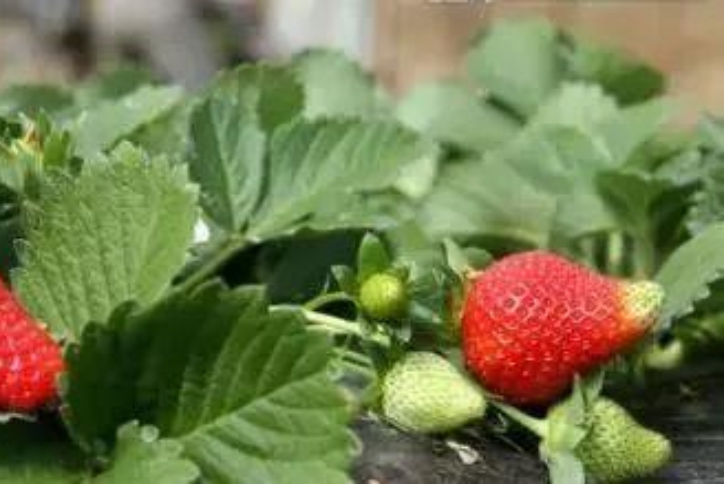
If I'm looking through this camera, how far away is the green serrated leaf at (104, 239)? Give it in millimeters. Just the number.
Answer: 621
What's the minimum gripper opening that fits around the green serrated leaf at (104, 239)? Give it in millimeters. Just the number.
Answer: 46
